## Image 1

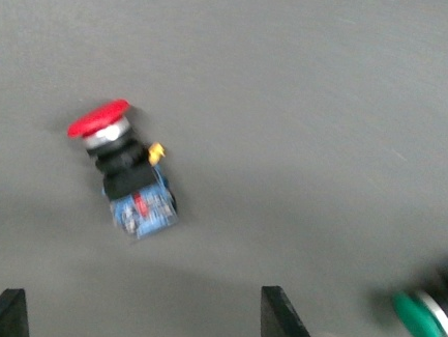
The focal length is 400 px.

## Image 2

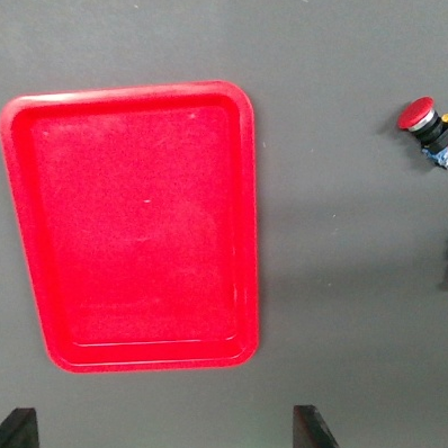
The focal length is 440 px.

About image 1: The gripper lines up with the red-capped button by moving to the left.
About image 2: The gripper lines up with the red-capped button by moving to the right.
